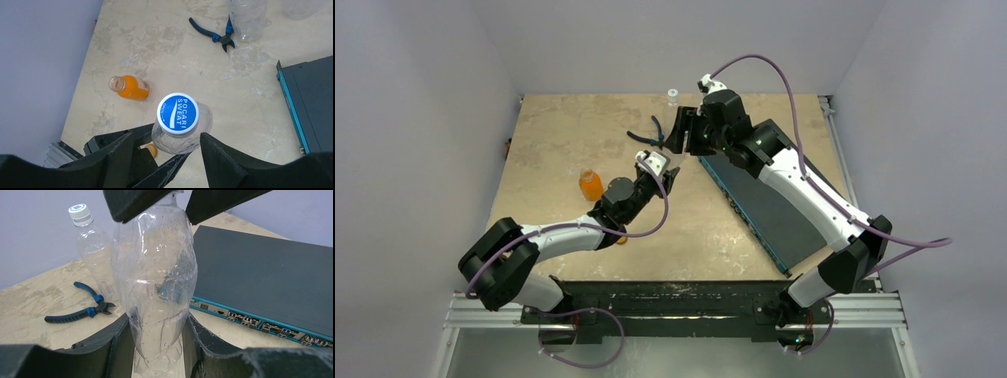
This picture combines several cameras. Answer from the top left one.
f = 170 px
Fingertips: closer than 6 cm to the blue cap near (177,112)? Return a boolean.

true

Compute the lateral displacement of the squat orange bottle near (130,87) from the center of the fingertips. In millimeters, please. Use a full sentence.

Measured left/right from the fingertips, the squat orange bottle near (130,87) sits 94 mm to the left.

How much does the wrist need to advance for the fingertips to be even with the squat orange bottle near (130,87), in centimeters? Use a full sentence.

Along where the gripper points, the separation between its tips and the squat orange bottle near (130,87) is 25.5 cm.

